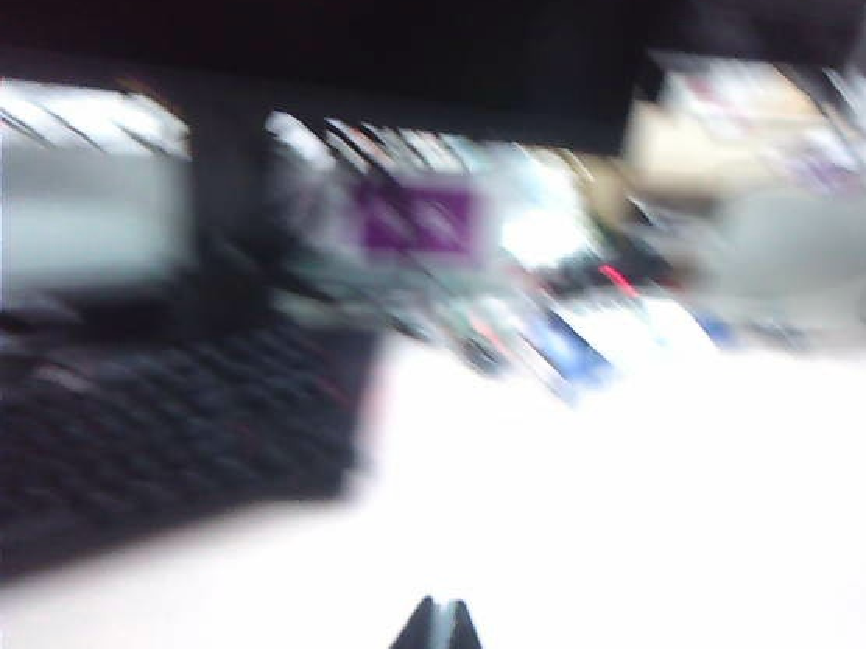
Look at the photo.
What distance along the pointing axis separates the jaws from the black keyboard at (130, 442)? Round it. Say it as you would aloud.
thirty centimetres
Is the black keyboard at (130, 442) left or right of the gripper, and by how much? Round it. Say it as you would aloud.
left by twenty-four centimetres
